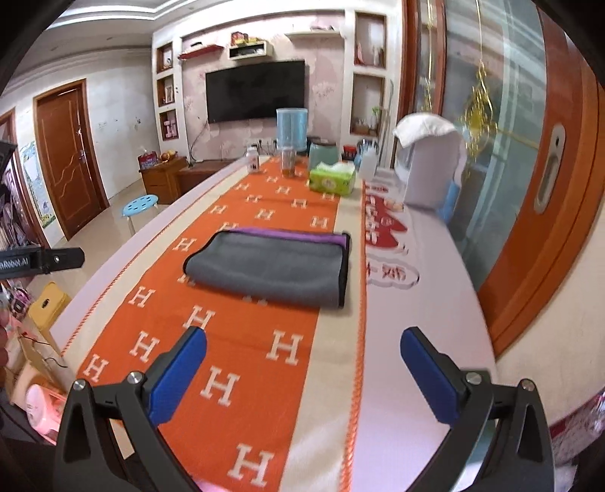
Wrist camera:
- Does the camera see the surface at [291, 448] from a shorter distance than the surface at [279, 96]? Return a boolean.
- True
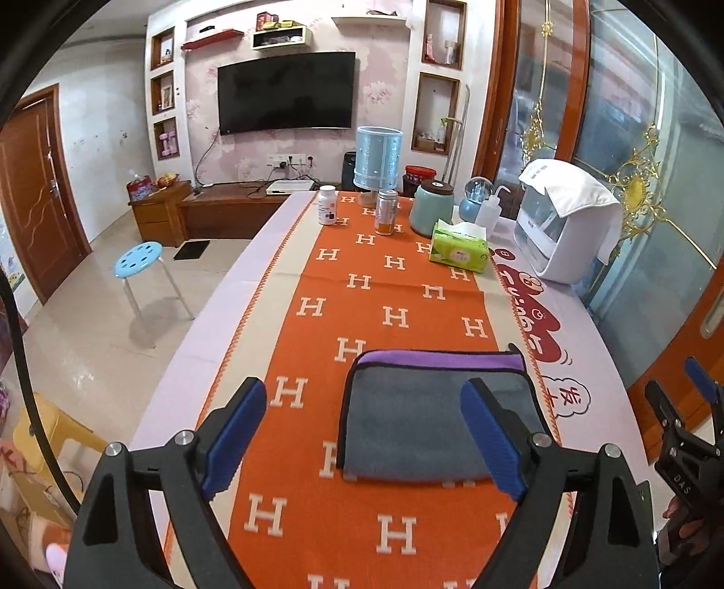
- Does the camera see the surface at [145, 359] from a shorter distance than the surface at [265, 415]? Return a boolean.
- False
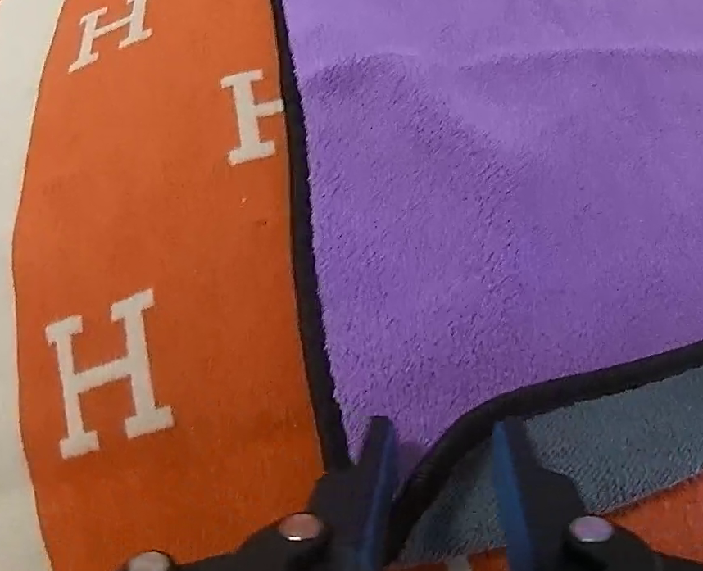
- Does the camera see the surface at [301, 431] from a shorter distance than the surface at [153, 49]? Return a boolean.
- True
